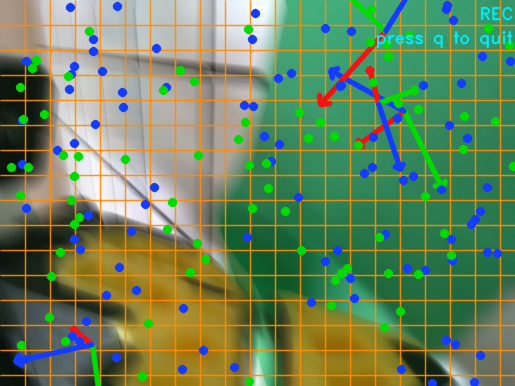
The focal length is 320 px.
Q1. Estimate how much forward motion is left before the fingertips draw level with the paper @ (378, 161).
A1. 1.6 cm

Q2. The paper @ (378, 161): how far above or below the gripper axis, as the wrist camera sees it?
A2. Up 4.2 cm

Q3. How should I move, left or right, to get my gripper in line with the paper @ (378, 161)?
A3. Right

